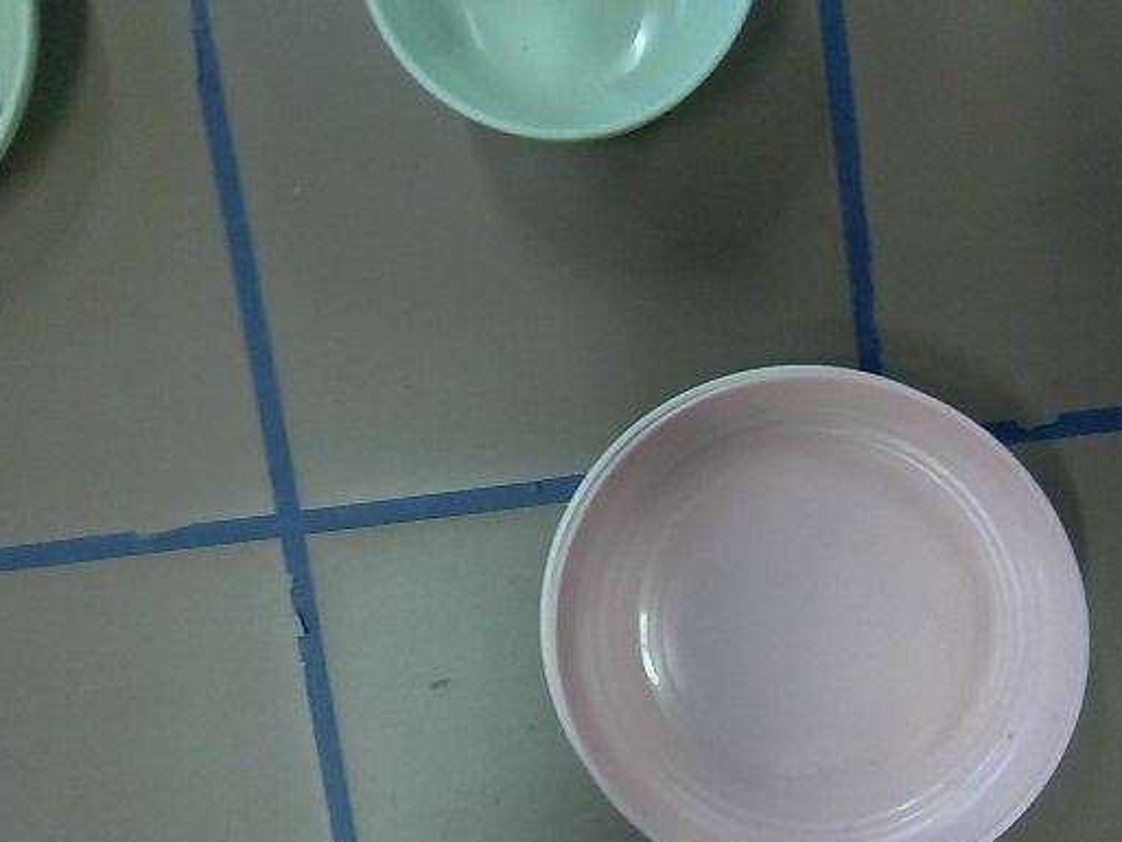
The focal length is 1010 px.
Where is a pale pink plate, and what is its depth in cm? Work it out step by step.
Location: (814, 635)
Edge pixels: (543, 633), (1085, 633)
Apparent size = 1085 - 543 = 542 px
True size: about 22.1 cm
Depth = focal length * true size / apparent size = 1010 * 22.1 / 542 = 41.2 cm
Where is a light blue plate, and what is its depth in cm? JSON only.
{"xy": [528, 66], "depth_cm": 40.2}
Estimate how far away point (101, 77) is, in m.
0.414
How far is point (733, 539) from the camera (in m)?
0.425
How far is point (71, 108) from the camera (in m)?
0.415
